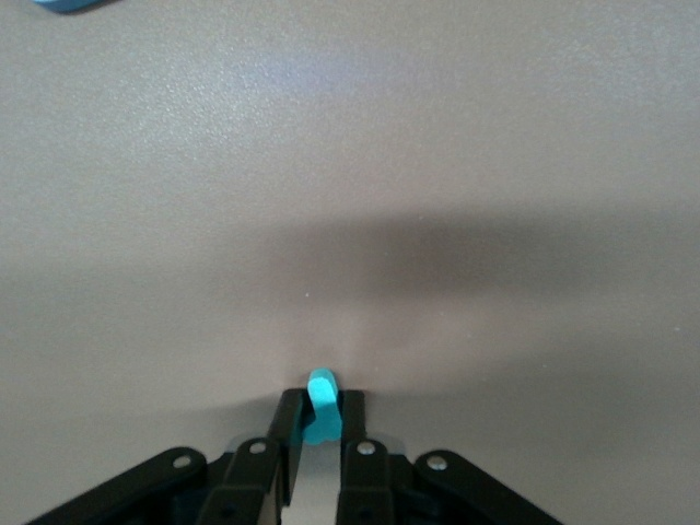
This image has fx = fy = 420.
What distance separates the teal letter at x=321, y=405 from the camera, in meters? 0.148 m
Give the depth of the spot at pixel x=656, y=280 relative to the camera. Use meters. 0.147 m
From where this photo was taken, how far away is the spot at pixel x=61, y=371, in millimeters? 160 mm
